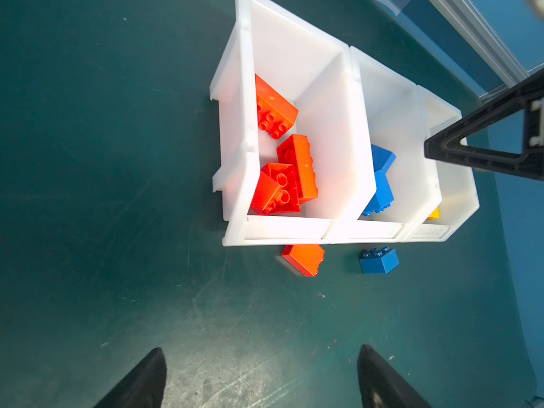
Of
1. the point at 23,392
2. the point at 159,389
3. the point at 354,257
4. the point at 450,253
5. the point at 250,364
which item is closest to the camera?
the point at 159,389

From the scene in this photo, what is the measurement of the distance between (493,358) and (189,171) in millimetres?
628

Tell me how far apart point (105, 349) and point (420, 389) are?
0.393 m

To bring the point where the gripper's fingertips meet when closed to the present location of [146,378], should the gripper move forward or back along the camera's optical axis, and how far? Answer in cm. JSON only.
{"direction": "back", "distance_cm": 2.1}

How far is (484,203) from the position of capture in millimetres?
557

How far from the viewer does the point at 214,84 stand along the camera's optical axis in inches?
8.63

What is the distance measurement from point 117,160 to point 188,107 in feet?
0.264

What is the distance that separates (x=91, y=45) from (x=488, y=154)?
319 millimetres

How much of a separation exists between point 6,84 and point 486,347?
726 mm

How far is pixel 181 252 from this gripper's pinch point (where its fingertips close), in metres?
0.124

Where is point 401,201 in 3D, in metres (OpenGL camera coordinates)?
(0.161, 0.001, -0.296)

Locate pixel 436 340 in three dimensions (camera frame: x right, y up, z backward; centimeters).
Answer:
(25.5, -19.9, -35.6)

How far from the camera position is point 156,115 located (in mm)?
203

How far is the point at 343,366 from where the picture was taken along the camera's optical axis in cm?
25.3

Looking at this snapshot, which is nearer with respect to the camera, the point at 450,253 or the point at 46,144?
the point at 46,144

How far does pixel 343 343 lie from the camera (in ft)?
0.850

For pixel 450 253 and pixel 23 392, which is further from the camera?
pixel 450 253

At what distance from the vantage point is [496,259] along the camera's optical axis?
1.749ft

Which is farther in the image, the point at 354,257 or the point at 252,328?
the point at 354,257

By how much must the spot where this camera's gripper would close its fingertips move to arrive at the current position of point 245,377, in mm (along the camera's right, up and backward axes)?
(-19, -89, -105)

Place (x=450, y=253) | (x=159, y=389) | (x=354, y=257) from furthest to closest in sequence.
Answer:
(x=450, y=253) > (x=354, y=257) > (x=159, y=389)

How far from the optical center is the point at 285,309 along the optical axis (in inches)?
9.02

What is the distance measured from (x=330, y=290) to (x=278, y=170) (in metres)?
0.143

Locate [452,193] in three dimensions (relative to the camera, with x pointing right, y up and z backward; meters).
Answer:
(0.266, 0.013, -0.354)

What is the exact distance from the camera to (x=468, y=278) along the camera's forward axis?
1.467 feet

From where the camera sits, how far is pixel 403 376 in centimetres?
30.1

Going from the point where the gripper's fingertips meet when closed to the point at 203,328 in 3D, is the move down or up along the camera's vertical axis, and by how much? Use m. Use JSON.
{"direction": "down", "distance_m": 0.043}
